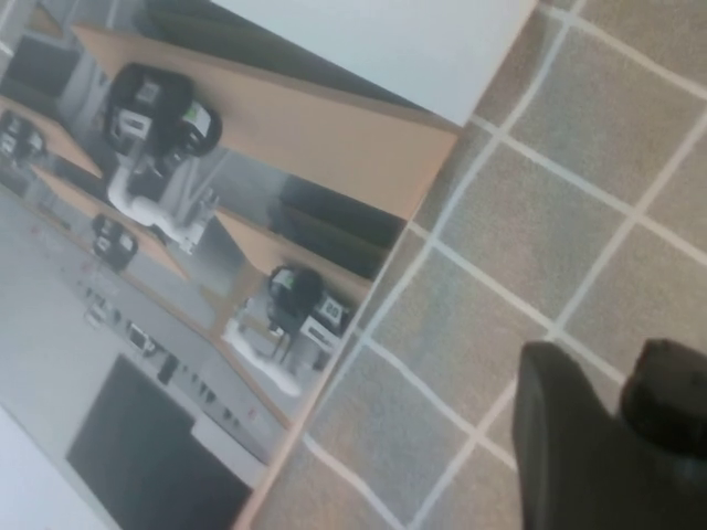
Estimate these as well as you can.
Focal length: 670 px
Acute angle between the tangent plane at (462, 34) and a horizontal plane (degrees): 1
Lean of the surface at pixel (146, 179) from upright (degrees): 89
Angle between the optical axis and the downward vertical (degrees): 26
